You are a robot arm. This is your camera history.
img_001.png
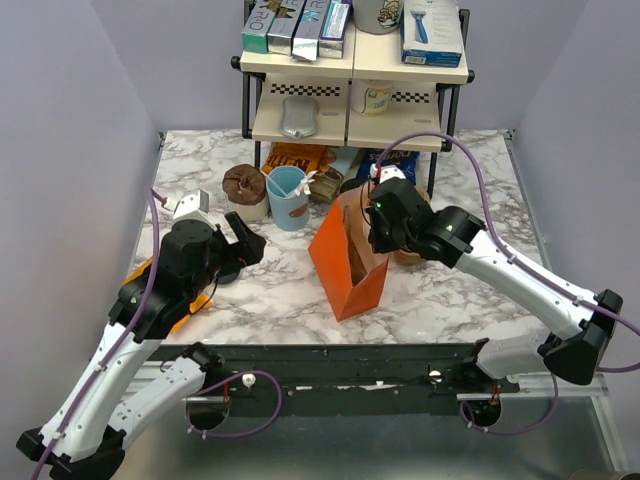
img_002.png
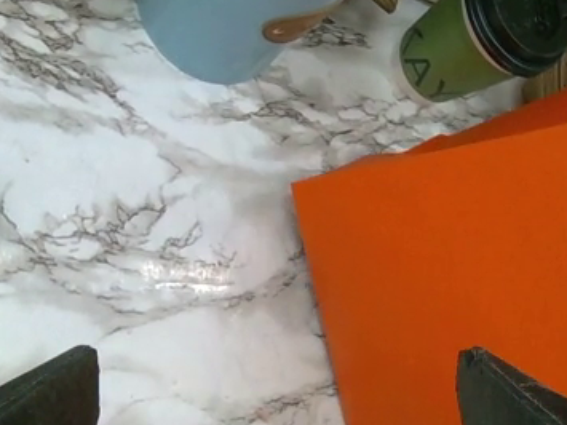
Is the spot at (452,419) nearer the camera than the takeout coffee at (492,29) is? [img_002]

Yes.

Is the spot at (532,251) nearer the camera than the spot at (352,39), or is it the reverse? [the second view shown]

The spot at (532,251).

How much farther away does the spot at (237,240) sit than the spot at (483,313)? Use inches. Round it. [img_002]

5 in.

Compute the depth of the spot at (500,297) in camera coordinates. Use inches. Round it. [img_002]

11 in.

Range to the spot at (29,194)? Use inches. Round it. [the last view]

15 in.

